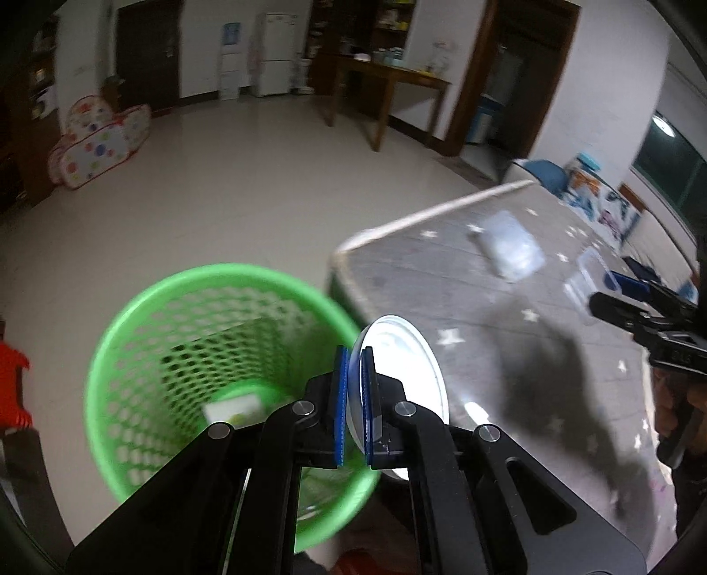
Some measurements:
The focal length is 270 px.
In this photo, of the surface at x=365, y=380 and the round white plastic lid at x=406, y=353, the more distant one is the round white plastic lid at x=406, y=353.
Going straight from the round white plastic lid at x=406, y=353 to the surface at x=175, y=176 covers 207.6 cm.
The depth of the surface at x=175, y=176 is 152.5 cm.
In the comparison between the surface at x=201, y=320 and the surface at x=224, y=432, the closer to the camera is the surface at x=224, y=432.
